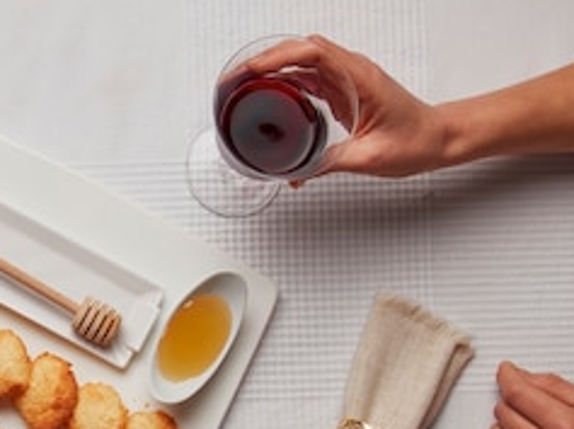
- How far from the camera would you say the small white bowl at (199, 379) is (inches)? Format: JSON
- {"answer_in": 36.2}
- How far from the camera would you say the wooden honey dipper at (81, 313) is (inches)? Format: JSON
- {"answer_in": 36.3}
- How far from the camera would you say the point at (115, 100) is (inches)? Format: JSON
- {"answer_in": 37.4}
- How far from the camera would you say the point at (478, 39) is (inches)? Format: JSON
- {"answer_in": 37.7}
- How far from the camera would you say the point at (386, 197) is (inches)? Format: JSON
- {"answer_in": 37.6}
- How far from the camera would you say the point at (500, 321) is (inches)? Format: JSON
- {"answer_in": 37.6}
